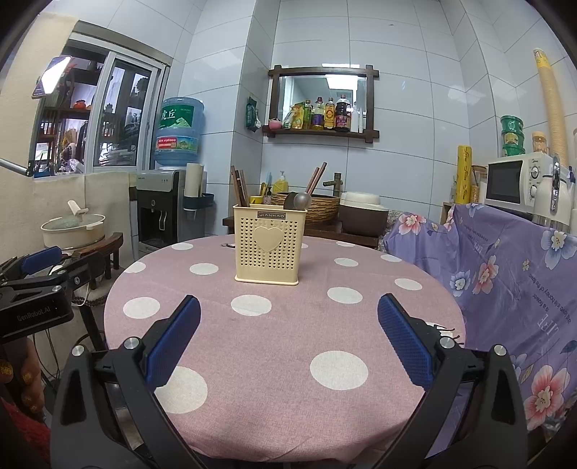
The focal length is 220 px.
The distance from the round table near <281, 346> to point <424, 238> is 84.3 cm.
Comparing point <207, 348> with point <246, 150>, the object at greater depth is point <246, 150>.
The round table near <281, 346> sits 26.8 cm from the camera.
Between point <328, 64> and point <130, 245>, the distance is 176.0 cm.
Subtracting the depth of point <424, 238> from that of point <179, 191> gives 14.8 cm.
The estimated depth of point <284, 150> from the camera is 145.7 cm.
